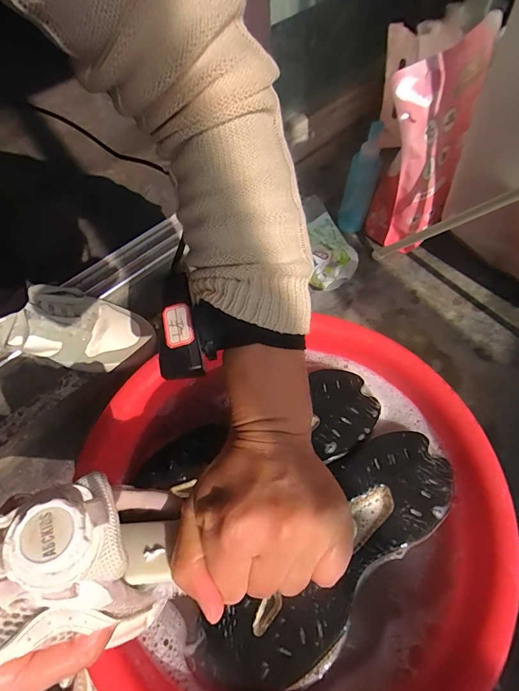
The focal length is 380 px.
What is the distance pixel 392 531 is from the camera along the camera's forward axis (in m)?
0.312

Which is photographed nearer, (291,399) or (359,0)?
(291,399)

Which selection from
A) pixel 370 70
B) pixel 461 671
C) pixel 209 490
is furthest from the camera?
pixel 370 70

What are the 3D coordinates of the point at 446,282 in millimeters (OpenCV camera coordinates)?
(290, -98, 589)

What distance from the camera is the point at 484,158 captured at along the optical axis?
0.688 m

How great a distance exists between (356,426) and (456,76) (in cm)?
46.5

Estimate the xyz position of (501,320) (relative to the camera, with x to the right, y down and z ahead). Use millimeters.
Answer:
(348, -35, 546)

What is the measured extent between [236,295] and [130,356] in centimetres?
29.8

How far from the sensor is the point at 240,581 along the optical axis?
0.190 m

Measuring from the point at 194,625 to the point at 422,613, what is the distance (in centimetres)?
18.4

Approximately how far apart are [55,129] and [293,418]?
0.827 m

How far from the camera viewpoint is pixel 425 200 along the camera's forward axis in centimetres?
53.1

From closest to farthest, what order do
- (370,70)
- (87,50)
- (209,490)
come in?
(87,50) → (209,490) → (370,70)

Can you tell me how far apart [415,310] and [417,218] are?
0.134 meters

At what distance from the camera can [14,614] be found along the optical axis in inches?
6.42

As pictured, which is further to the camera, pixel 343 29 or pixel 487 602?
pixel 343 29

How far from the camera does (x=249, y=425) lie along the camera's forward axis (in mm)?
234

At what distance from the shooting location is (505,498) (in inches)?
12.36

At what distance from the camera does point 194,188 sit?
0.695 ft

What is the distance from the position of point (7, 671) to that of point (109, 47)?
0.296 meters

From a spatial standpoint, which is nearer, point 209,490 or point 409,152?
point 209,490

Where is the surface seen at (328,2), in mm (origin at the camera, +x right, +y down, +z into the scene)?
(124, -615, 679)

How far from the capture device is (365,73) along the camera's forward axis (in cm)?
56.4
